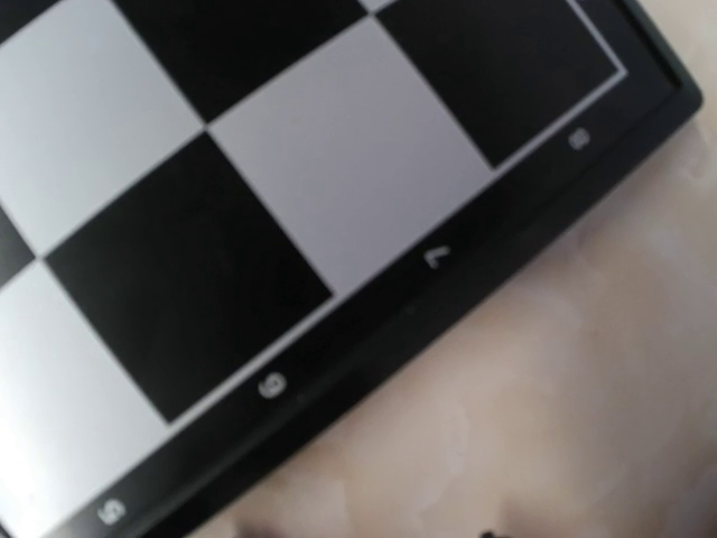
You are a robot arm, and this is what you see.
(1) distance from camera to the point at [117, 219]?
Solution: 80 mm
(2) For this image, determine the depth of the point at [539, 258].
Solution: 107 mm
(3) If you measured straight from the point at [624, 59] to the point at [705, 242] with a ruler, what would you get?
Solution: 47 mm
